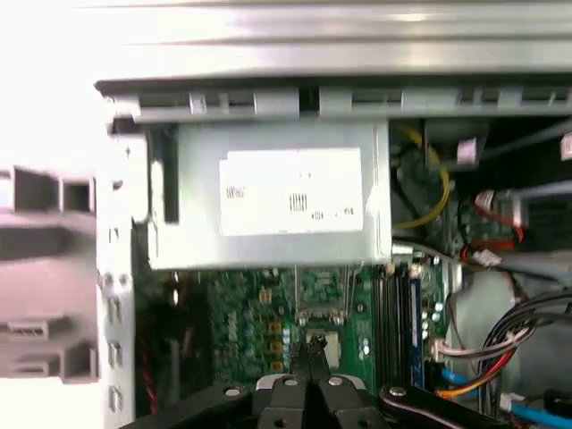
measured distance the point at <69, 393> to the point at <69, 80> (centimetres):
31
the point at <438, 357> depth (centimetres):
31
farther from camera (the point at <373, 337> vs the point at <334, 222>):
point at <373, 337>
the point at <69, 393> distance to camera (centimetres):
34
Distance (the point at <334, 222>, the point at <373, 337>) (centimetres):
19
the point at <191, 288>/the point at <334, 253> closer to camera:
point at <334, 253>
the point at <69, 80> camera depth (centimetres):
35
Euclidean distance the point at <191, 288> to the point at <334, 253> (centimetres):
15
